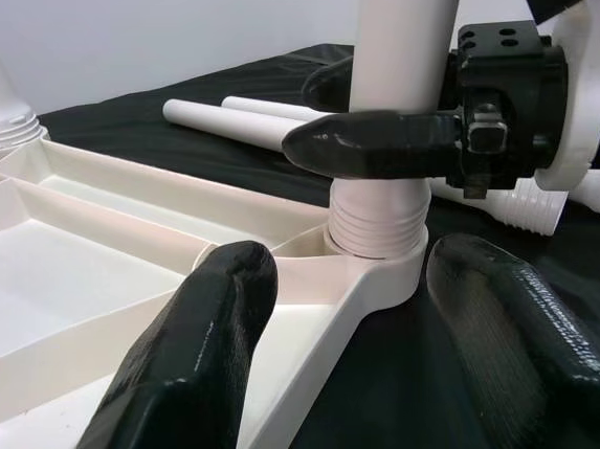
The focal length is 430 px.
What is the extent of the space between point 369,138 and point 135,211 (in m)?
0.219

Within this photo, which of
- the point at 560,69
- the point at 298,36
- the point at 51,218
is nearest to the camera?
the point at 560,69

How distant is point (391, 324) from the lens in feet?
0.732

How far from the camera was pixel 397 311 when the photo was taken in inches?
9.03

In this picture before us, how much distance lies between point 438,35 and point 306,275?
0.122 metres

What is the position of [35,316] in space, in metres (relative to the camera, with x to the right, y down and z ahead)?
(-0.140, 0.049, 0.228)

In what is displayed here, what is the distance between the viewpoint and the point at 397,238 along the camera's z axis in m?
0.203

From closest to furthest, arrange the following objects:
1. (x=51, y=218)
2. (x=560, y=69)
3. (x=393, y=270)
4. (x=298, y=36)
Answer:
1. (x=560, y=69)
2. (x=393, y=270)
3. (x=51, y=218)
4. (x=298, y=36)

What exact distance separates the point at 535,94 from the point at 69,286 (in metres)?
0.250

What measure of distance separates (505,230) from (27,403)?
28.1 centimetres

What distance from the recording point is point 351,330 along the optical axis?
205 millimetres

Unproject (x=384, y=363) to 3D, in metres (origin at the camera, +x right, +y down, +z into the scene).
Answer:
(0.041, 0.068, 0.205)

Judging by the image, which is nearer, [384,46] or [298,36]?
[384,46]

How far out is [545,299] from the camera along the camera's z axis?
65 mm

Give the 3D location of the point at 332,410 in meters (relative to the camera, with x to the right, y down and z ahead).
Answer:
(0.014, 0.082, 0.186)

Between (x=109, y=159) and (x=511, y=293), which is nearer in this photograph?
(x=511, y=293)

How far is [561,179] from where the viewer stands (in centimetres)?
15.0

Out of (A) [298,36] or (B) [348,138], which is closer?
(B) [348,138]

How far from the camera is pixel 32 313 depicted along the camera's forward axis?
0.230 m

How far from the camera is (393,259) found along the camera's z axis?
8.23 inches

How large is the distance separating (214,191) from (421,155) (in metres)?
0.158

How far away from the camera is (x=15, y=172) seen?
34.6 centimetres

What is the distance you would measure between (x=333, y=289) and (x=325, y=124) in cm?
9.2
